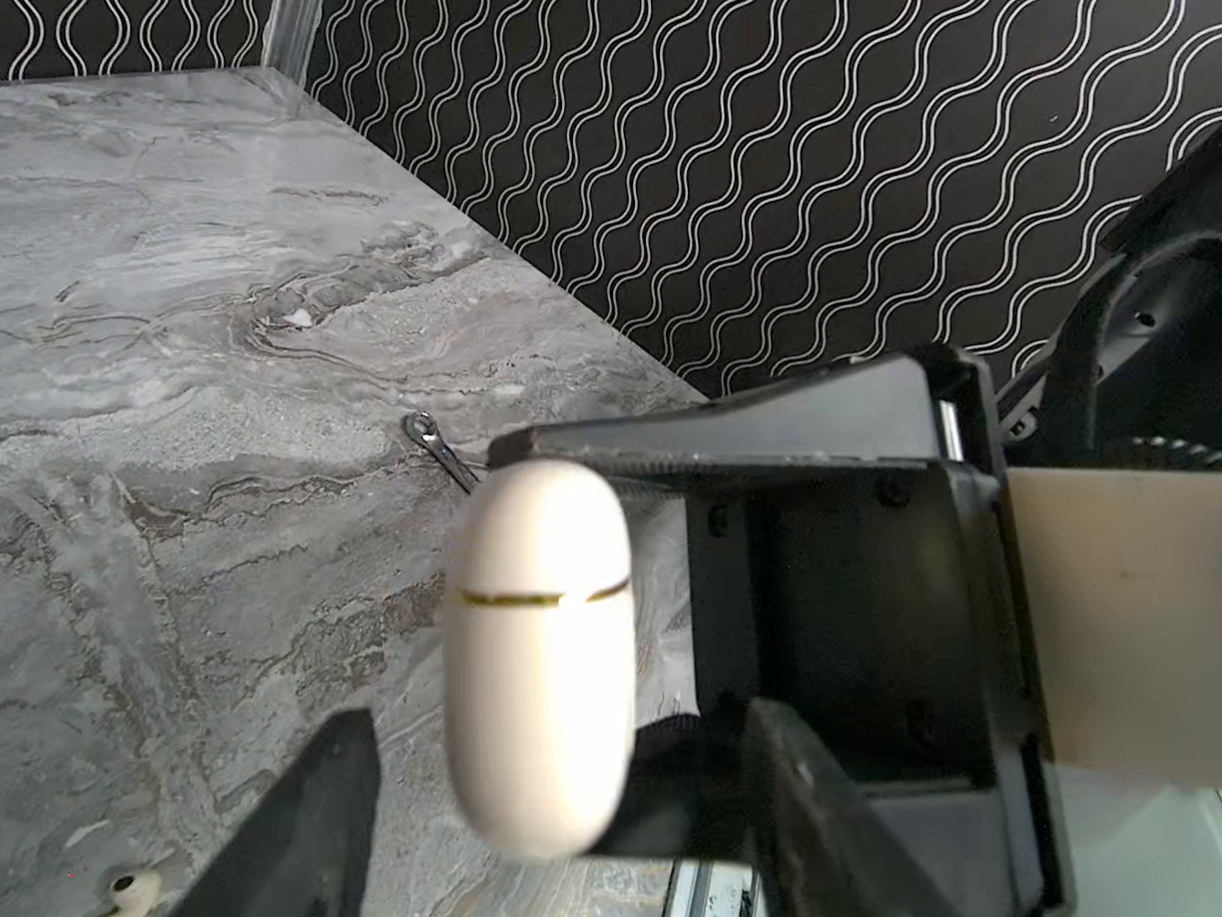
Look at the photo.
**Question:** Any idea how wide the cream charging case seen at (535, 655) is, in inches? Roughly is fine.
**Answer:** about 1 inch

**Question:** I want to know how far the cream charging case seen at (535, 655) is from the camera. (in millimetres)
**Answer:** about 85 millimetres

